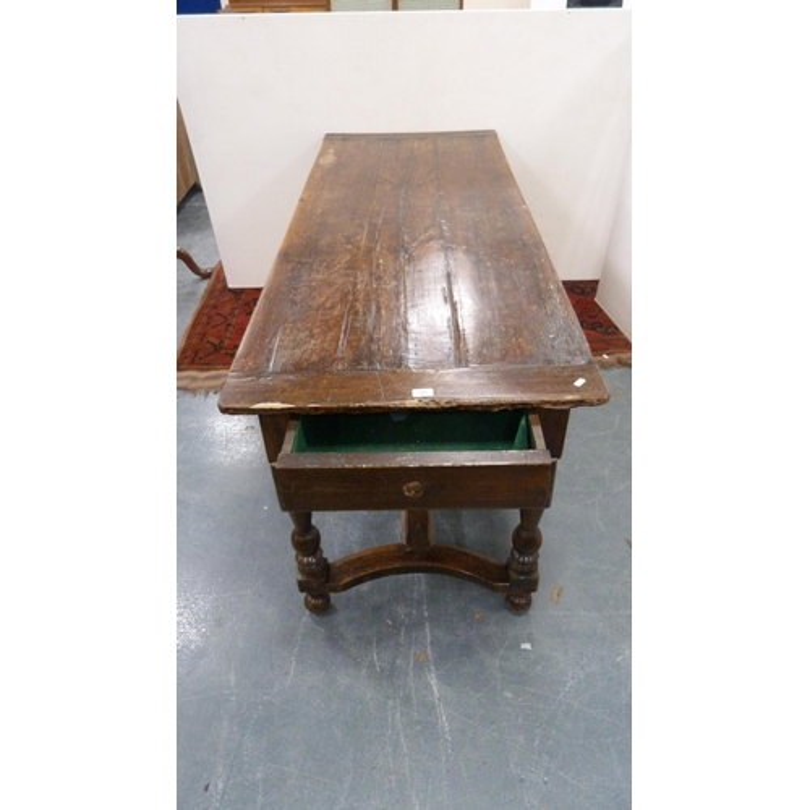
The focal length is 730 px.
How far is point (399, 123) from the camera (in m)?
2.668
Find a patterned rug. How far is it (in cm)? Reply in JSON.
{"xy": [238, 306], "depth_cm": 312.5}
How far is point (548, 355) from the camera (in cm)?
152.1
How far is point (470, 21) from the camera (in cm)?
241.6
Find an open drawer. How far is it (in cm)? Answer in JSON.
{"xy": [415, 462], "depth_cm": 140.8}
